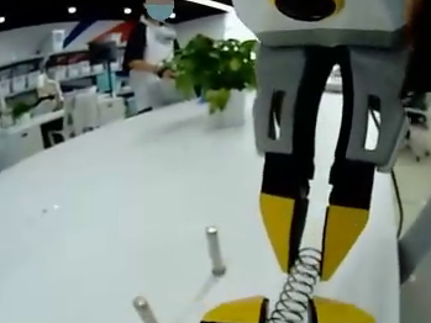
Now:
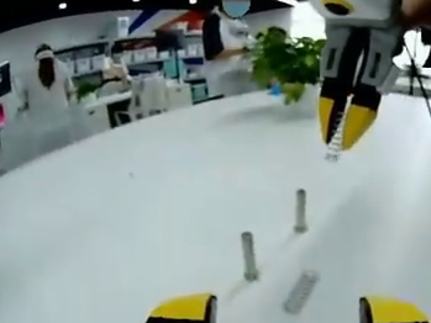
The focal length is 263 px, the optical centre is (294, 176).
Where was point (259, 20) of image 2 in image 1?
[192, 28]
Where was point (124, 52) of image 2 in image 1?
[58, 67]
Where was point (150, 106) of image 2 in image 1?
[82, 124]
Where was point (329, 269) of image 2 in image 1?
hidden
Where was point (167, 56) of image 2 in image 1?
[101, 69]
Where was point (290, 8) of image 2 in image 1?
[224, 14]
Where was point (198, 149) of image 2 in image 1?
[115, 172]
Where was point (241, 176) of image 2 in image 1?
[156, 202]
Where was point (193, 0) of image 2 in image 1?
[127, 10]
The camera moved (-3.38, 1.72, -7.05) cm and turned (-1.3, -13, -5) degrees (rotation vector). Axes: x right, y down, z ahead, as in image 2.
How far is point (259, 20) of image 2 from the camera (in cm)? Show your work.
Same point in image 1: (192, 28)
Lens distortion: too large to triangulate
Depth by eye ≈ 489.9 cm
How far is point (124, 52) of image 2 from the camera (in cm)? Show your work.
Same point in image 1: (58, 67)
Lens distortion: too large to triangulate
Depth by eye ≈ 364.0 cm
